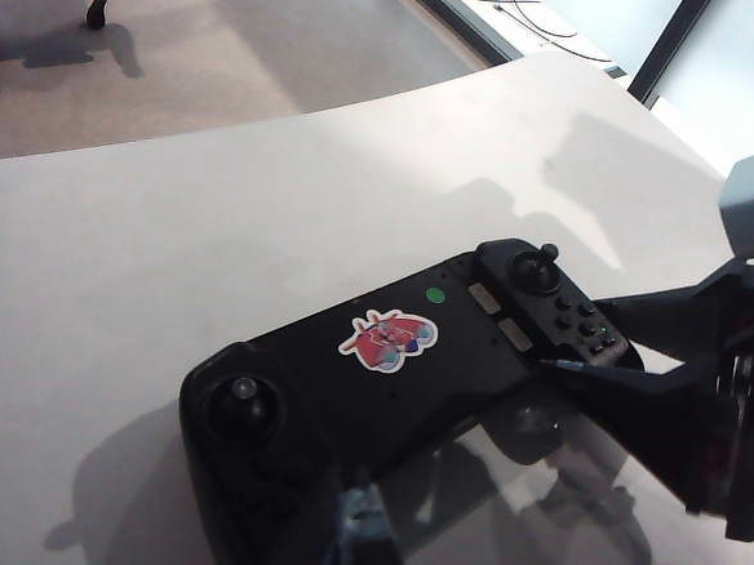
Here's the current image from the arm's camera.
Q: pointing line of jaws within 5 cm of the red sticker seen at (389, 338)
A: No.
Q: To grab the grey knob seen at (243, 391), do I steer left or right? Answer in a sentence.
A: Relative to the end effector, the grey knob seen at (243, 391) falls on the left.
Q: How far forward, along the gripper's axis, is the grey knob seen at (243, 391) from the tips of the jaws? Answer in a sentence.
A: Depth-wise, along the approach, the grey knob seen at (243, 391) lies in front of the fingers by 12.0 cm.
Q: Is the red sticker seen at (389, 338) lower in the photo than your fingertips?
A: No.
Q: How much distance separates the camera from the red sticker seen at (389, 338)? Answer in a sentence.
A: The estimated depth of the red sticker seen at (389, 338) from the camera is 29.3 cm.
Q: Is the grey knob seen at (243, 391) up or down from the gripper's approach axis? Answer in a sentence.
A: For pointing at the grey knob seen at (243, 391), the required vertical shift in the tool frame is down.
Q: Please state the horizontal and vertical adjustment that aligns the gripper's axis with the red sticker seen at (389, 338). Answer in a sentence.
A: To line the gripper up with the red sticker seen at (389, 338) in its own frame, it should move 0.1 cm right and 9.9 cm down.
